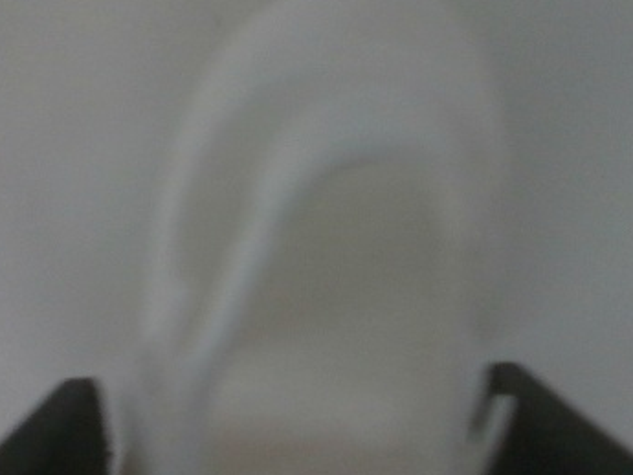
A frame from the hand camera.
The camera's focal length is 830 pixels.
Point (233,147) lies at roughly 14cm from the camera.
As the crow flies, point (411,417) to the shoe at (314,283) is 3cm.
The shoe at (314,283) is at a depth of 14cm.
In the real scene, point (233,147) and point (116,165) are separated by 2cm, point to point.
